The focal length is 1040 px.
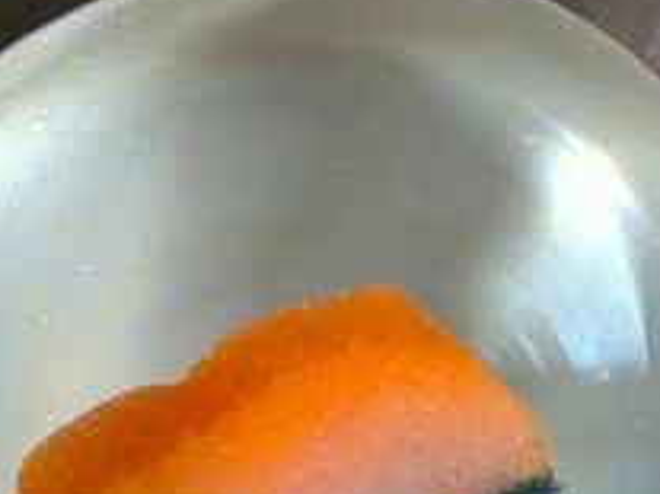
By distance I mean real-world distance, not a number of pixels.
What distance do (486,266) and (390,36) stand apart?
0.044 metres

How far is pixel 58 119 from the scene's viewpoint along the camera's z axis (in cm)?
15.0

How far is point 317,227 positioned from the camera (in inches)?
6.63

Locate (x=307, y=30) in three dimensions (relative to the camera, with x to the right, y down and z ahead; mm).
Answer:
(-4, -33, 161)

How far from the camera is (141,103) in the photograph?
15.5 centimetres

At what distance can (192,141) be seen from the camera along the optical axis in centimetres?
15.9

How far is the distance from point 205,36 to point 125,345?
48 millimetres

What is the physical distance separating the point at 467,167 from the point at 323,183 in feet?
0.087

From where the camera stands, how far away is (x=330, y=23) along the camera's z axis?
161 millimetres

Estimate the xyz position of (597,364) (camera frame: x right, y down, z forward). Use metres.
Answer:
(0.050, 0.022, 0.193)

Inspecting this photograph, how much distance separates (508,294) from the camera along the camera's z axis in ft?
0.605

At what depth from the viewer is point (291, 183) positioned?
166mm

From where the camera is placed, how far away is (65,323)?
15.3 cm
